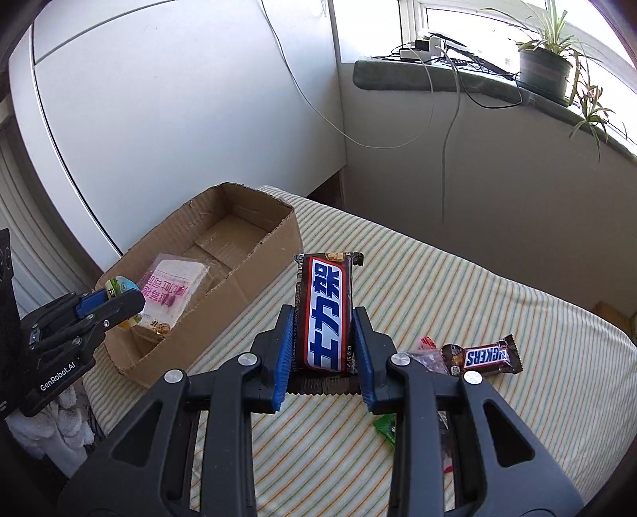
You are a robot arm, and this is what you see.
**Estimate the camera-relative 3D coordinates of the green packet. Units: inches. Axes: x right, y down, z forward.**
2.1, 5.5, 6.2

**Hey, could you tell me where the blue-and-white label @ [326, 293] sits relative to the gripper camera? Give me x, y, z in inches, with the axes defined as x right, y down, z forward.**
0.1, 0.8, 4.5

